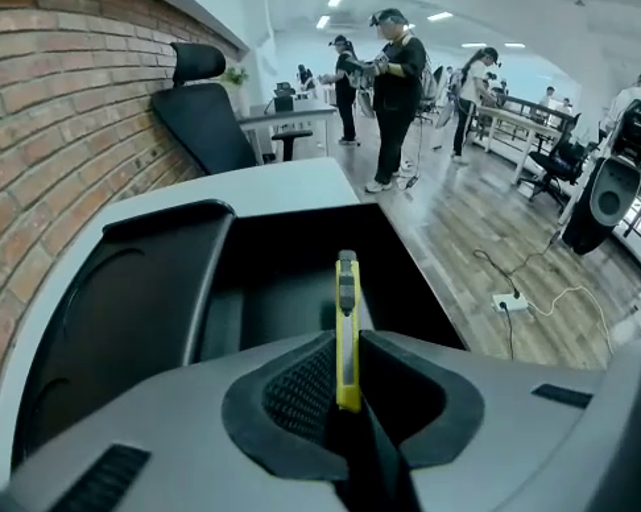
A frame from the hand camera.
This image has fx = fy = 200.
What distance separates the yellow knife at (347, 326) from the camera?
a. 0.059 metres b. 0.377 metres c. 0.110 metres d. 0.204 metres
c
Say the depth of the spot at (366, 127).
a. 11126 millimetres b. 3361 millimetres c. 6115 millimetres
b
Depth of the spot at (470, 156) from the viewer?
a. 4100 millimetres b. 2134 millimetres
b
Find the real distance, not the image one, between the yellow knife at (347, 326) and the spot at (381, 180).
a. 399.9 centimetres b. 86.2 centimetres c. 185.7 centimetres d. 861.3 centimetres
c
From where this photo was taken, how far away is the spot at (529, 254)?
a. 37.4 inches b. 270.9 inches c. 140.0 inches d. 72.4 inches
a
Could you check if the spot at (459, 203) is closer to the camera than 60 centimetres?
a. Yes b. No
b
